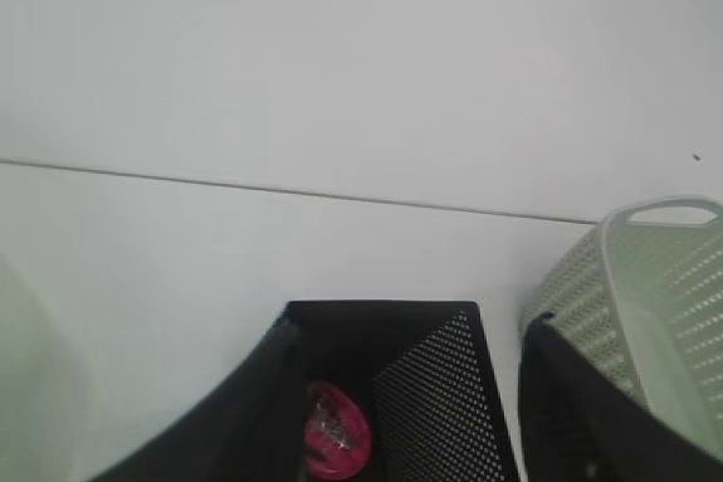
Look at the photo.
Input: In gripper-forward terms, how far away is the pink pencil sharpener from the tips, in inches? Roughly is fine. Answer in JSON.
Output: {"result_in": 4}
